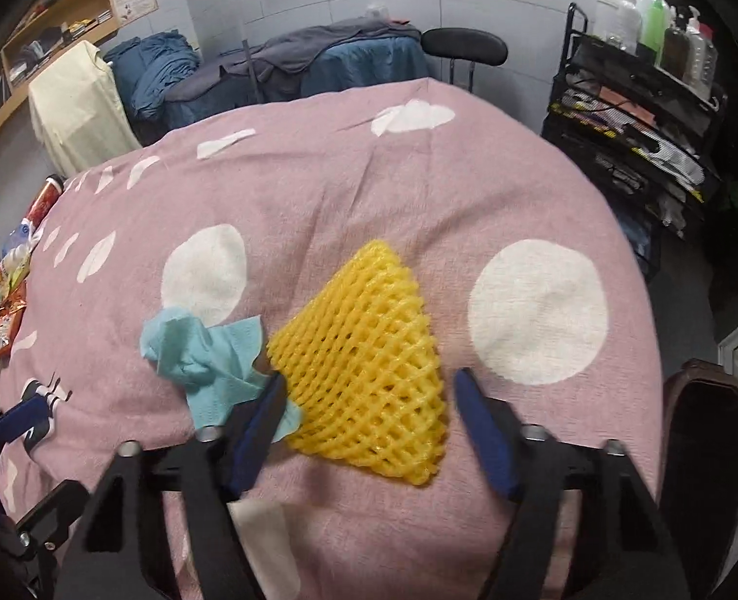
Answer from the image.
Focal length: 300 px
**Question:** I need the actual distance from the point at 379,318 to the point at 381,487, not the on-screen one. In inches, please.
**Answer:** Approximately 2.8 inches.

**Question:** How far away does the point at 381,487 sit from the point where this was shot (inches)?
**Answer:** The camera is 4.1 inches from the point at 381,487.

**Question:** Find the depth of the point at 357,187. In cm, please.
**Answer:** The point at 357,187 sits about 16.3 centimeters away.

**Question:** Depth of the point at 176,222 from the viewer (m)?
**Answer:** It's roughly 0.195 meters from the lens.

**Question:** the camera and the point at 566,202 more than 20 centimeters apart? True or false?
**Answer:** False.

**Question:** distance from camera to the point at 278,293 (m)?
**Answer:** About 0.166 meters from the camera.

